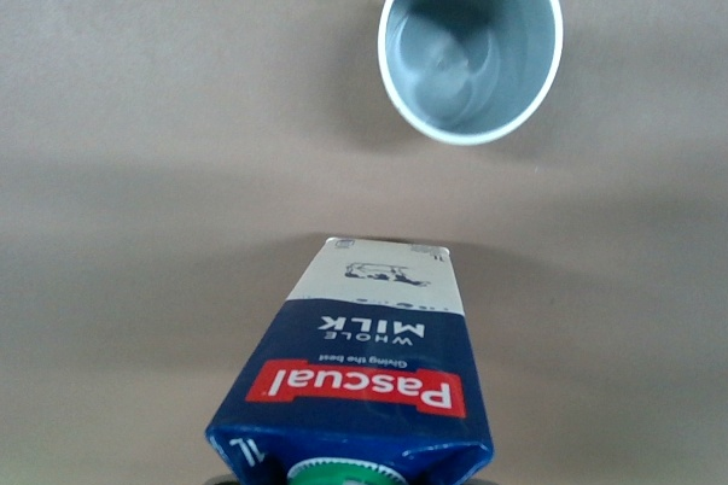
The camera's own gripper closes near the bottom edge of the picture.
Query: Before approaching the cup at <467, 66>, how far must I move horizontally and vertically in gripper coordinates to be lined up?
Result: Right: 5.9 centimetres and up: 19.3 centimetres.
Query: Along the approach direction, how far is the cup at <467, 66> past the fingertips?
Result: ~14.4 centimetres.
